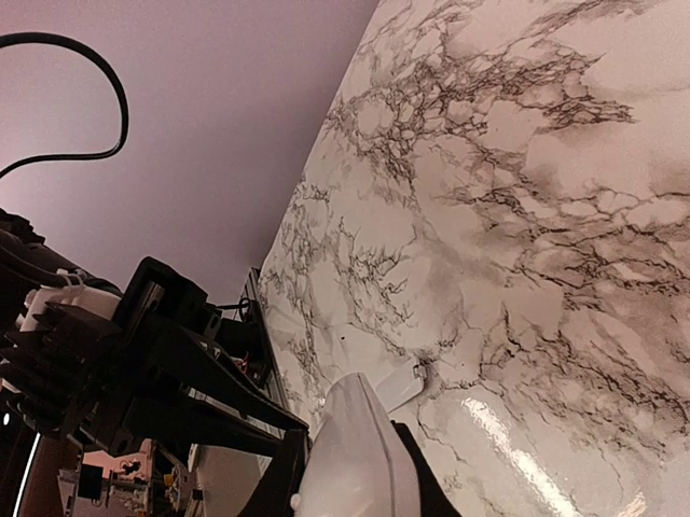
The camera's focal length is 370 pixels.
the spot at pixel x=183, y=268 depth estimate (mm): 732
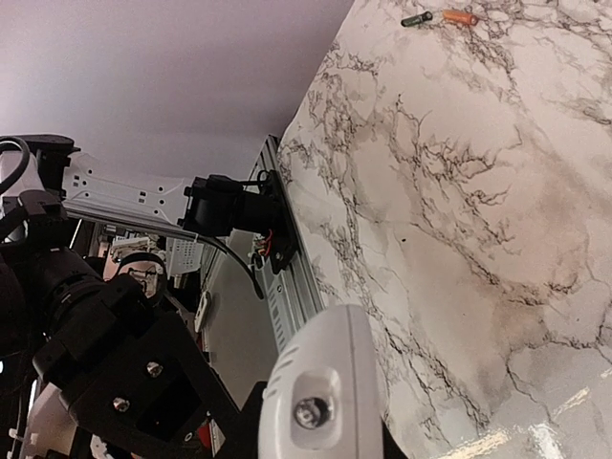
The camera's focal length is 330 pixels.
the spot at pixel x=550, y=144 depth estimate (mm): 162
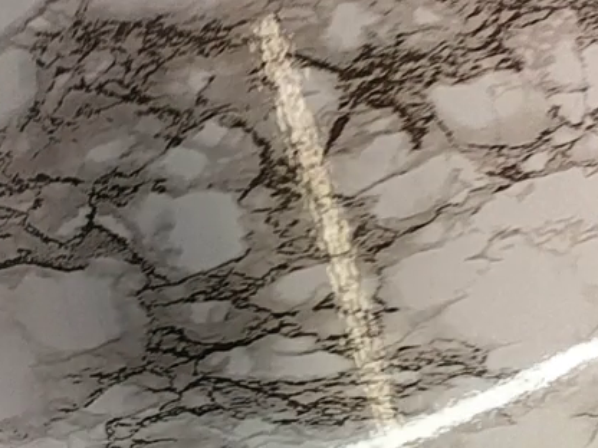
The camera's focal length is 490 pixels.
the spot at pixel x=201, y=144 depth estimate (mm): 124
